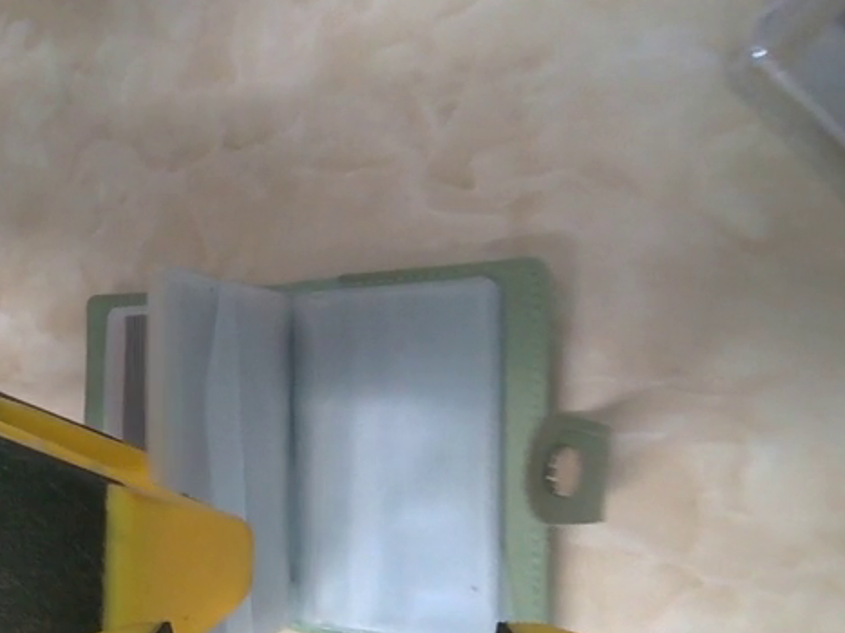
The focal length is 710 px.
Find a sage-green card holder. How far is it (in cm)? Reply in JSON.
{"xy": [370, 416], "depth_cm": 19.4}
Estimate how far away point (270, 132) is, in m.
0.22
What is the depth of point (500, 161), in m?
0.19
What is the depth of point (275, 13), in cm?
22.3
